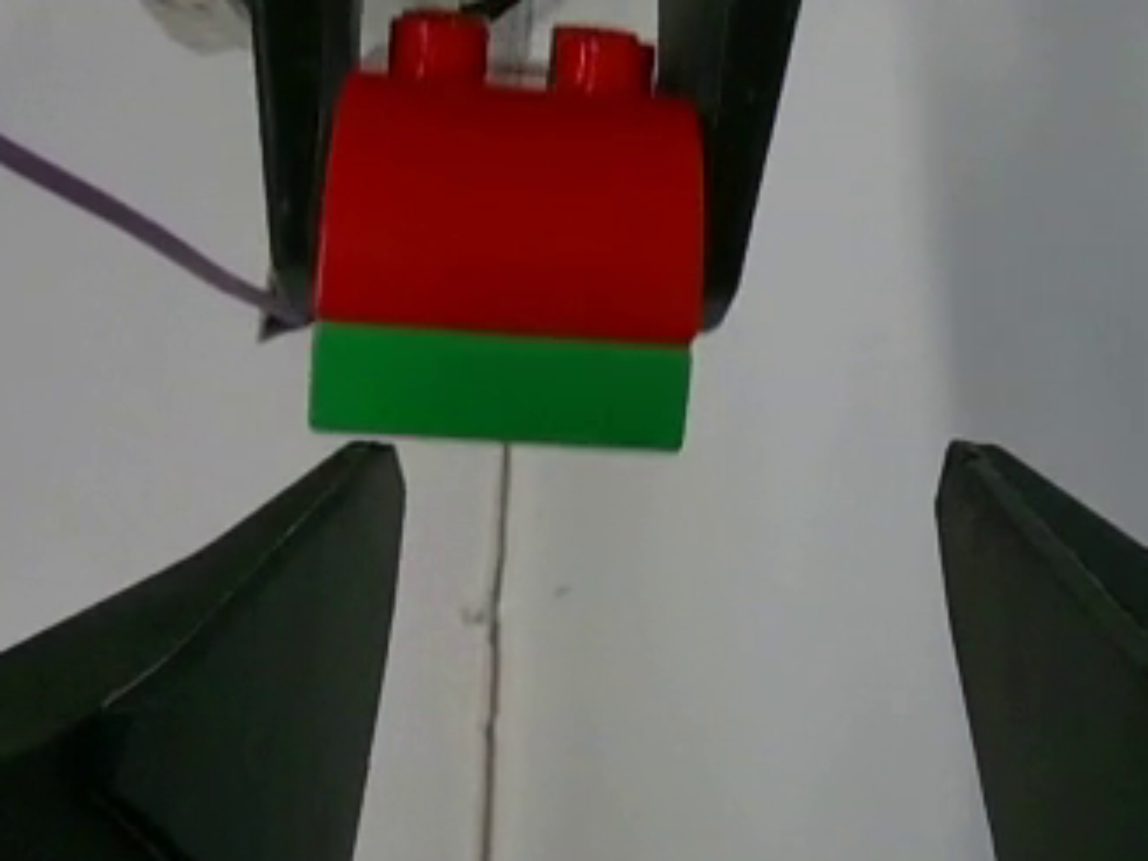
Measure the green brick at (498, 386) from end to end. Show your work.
Real size: about 3.1 cm
Opposite edges: (314, 376), (688, 397)
Apparent size = sqrt((688 - 314)^2 + (397 - 376)^2) = 375 px
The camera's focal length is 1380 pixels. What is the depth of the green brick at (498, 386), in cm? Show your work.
Distance from the camera = focal length * real size / apparent size = 1380 * 3.1 / 375 = 11.4 cm
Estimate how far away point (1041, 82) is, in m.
0.392
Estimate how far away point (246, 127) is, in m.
0.614
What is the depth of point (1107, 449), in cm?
33.9
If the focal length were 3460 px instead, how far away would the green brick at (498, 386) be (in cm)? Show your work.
Distance from the camera = focal length * real size / apparent size = 3460 * 3.1 / 375 = 28.6 cm
